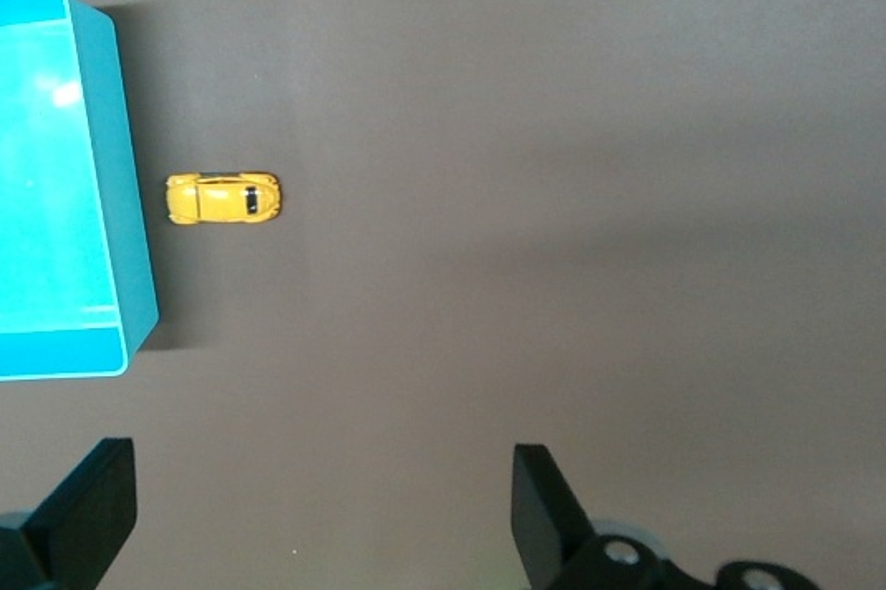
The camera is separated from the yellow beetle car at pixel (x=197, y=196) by 0.59 m.
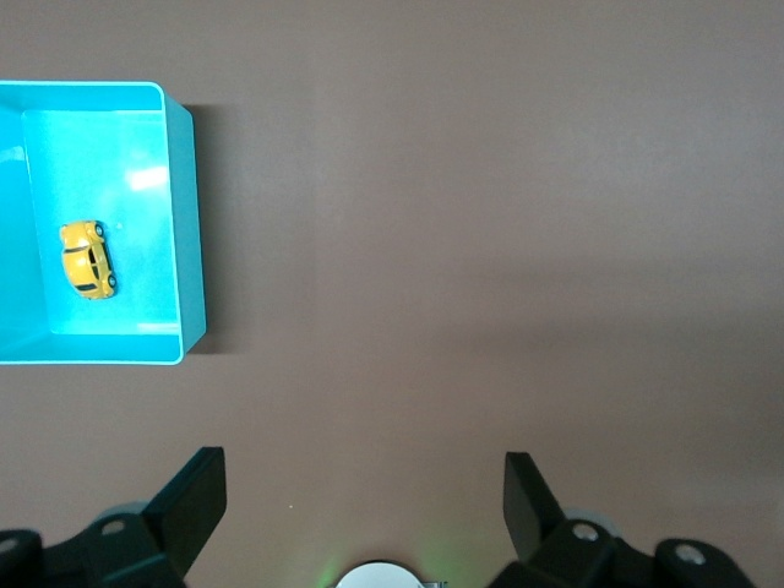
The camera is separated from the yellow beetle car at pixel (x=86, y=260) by 0.61 m.
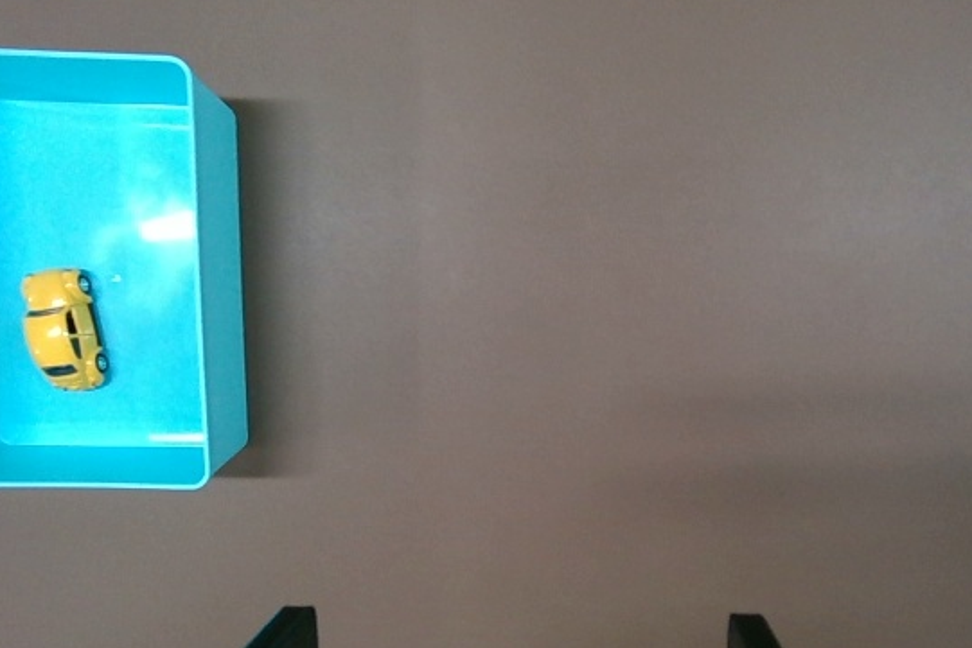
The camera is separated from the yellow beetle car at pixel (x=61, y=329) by 0.58 m.
